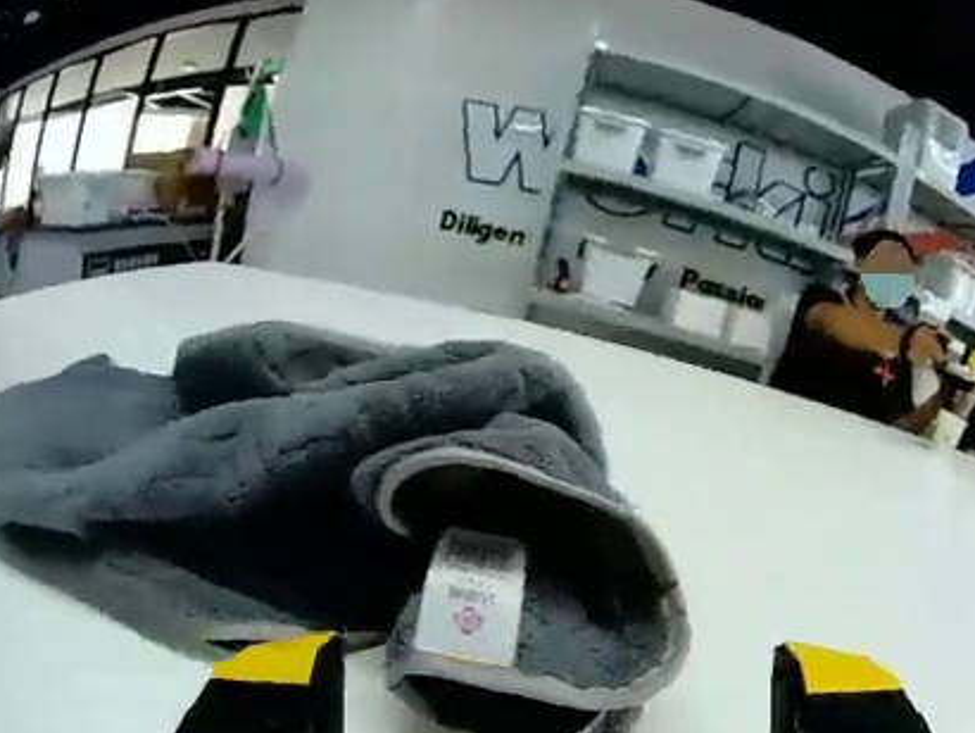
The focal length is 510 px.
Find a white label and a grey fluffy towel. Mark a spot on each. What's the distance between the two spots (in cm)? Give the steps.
White label: pixel (474, 586), depth ≈ 15.5 cm
Grey fluffy towel: pixel (272, 489), depth ≈ 17.1 cm
Difference in the image plane ≈ 8.6 cm
Depth difference = 17.1 − 15.5 = 1.6 cm
Straight-line distance = √(difference in the image plane² + depth difference²) = √(8.6² + 1.6²) = 8.7 cm
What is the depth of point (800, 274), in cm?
244.6
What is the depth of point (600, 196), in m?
2.386
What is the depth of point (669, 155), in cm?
177.0
